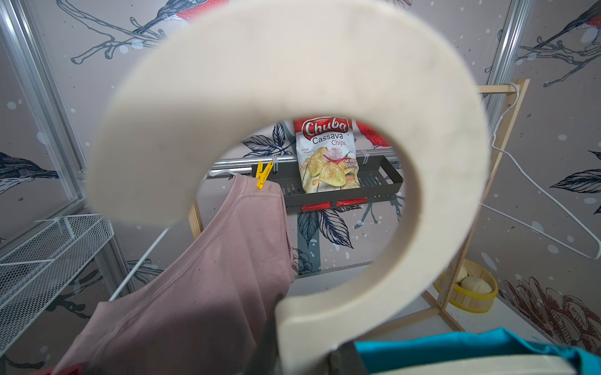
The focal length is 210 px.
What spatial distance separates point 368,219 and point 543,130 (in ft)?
1.811

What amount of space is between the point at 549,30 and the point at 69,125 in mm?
1229

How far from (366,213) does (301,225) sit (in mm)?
260

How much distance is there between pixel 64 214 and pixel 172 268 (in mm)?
420

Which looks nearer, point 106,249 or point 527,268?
point 106,249

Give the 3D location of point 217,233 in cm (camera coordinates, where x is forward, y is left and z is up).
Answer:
(29.7, 11.5, -6.6)

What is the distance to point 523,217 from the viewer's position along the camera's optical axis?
665 mm

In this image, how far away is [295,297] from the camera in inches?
3.04

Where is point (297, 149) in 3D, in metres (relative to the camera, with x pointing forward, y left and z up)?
(0.572, 0.004, 0.086)

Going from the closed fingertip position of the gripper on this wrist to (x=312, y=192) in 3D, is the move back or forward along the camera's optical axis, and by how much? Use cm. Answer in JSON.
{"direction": "forward", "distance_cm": 43.2}

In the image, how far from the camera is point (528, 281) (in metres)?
0.665

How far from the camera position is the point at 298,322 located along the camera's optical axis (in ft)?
0.216

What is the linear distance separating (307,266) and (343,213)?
23.4 cm

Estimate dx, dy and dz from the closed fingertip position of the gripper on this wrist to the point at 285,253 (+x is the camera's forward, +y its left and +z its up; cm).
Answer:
(39.7, 3.1, -10.2)

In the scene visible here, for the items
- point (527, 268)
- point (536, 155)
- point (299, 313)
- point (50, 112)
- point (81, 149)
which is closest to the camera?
point (299, 313)

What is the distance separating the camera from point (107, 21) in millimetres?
438

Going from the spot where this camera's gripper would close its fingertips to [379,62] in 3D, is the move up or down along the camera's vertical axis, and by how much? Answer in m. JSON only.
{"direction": "up", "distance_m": 0.072}

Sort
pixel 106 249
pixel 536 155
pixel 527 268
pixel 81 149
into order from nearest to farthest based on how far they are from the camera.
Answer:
1. pixel 81 149
2. pixel 106 249
3. pixel 536 155
4. pixel 527 268

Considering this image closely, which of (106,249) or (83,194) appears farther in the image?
(106,249)

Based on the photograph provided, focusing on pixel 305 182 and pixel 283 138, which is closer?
pixel 305 182

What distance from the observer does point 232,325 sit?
0.317 meters

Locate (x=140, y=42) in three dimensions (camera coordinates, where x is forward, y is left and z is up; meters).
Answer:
(0.464, 0.350, 0.290)

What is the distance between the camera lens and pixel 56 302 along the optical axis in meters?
0.447

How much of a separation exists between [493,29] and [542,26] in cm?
10.5

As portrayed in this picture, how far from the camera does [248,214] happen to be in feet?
1.195

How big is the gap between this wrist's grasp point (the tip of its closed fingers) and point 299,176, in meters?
0.523

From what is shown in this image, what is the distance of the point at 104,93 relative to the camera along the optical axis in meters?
0.477
